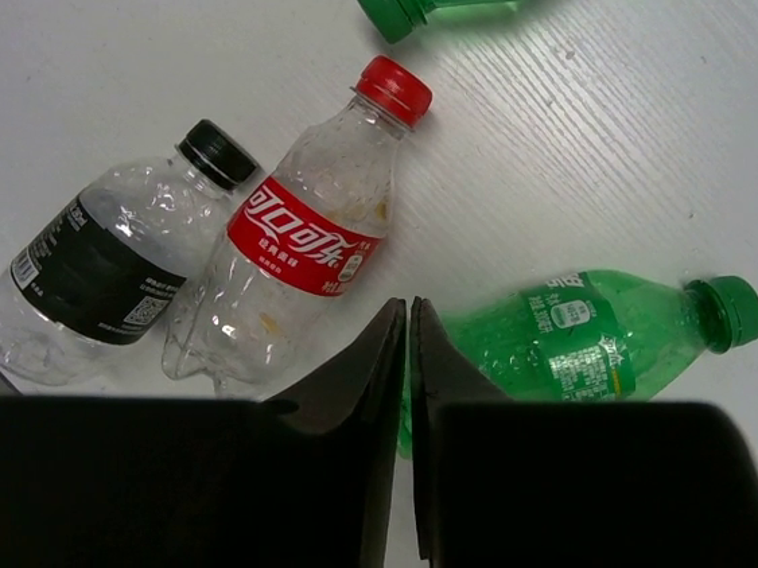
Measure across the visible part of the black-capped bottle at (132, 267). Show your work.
True size ≈ 5.8 cm
Edge pixels: (68, 203), (169, 304)
Size in the image = √((169 − 68)² + (304 − 203)²) = 143 px
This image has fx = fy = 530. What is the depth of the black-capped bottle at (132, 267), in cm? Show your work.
Depth = focal length × true size / size in the image = 530 × 5.8 / 143 = 21.5 cm
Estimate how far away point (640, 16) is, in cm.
23.2
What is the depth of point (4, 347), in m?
0.218
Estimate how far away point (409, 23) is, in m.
0.211
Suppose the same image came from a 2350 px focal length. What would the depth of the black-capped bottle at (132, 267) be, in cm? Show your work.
Depth = focal length × true size / size in the image = 2350 × 5.8 / 143 = 95.3 cm
